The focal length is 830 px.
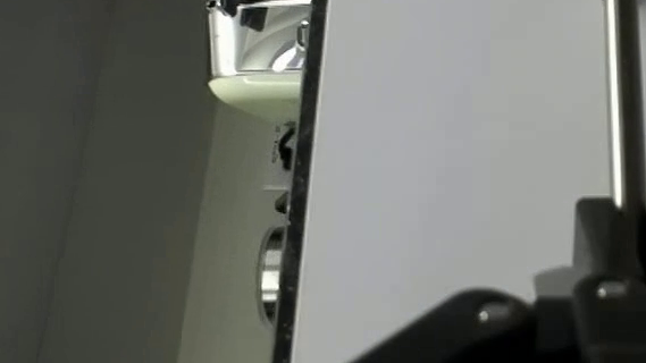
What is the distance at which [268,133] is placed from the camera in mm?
1060

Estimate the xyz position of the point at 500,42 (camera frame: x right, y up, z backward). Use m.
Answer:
(0.045, 0.035, -0.206)

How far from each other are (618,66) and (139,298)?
0.917 meters

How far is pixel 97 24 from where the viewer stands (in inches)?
44.72

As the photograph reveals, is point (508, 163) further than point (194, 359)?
No

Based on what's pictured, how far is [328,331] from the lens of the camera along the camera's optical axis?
191 mm

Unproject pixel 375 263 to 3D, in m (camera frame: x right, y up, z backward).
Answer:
(0.012, -0.019, -0.194)

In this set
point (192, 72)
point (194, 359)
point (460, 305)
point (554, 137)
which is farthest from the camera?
point (192, 72)

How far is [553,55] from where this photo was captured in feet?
0.660

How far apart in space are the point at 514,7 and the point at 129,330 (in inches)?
34.62

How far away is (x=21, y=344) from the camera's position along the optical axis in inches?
39.49

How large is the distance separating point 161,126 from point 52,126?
125 mm

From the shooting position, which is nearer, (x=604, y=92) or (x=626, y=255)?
(x=626, y=255)

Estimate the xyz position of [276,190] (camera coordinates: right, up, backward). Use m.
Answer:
(-0.053, -0.010, -1.026)

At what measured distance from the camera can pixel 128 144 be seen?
43.44 inches

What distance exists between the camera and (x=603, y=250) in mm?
138

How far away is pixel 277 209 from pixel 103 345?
24.7 cm

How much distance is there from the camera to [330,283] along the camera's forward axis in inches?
7.68

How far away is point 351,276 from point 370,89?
0.049m

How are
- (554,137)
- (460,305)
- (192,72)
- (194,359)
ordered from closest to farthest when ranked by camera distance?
(460,305), (554,137), (194,359), (192,72)

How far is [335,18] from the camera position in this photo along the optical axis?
0.222 metres

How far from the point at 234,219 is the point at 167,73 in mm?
226

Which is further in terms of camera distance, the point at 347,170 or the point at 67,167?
the point at 67,167
